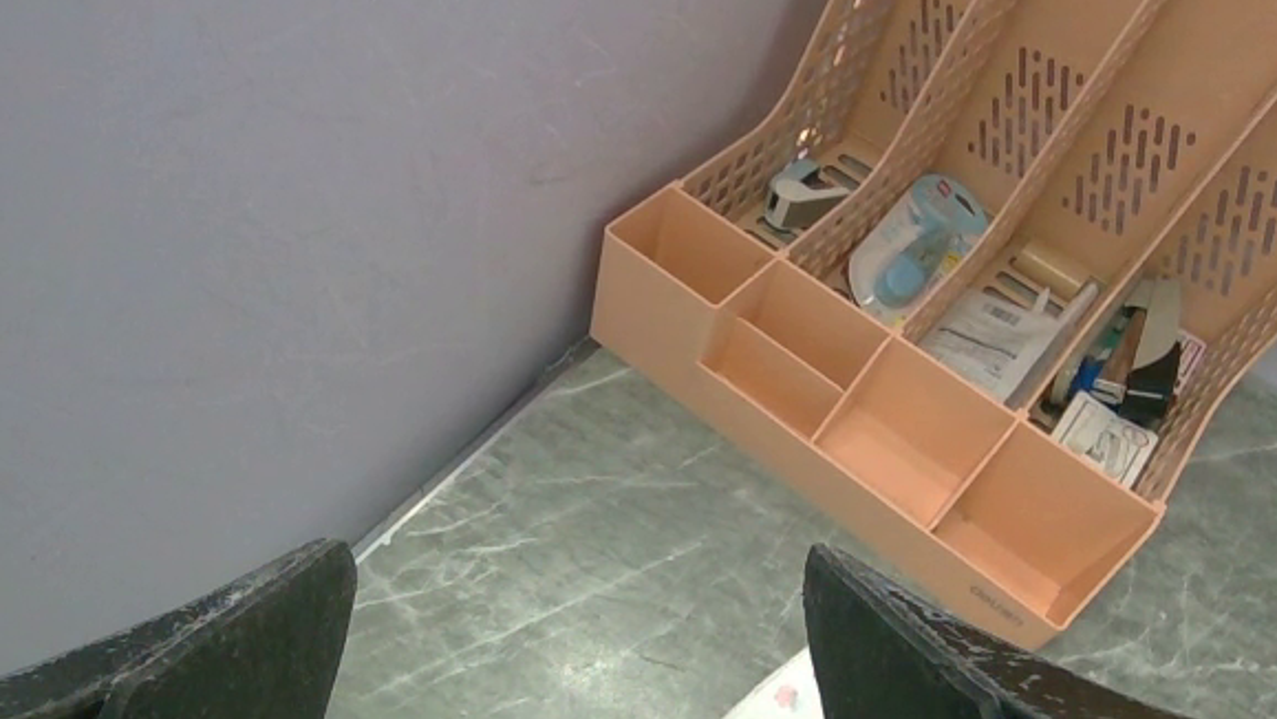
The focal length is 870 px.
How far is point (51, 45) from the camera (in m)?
0.209
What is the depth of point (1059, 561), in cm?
48.4
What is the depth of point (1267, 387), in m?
0.626
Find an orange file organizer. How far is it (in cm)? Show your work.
Position in the image: (900, 411)
Edge pixels: (817, 28), (1254, 361)
Span in pixels = √((1254 - 817)² + (361 - 28)²) = 549 px
True span ≈ 33.5 cm
Depth = focal length · true span / span in pixels = 870 · 33.5 / 549 = 53.1 cm
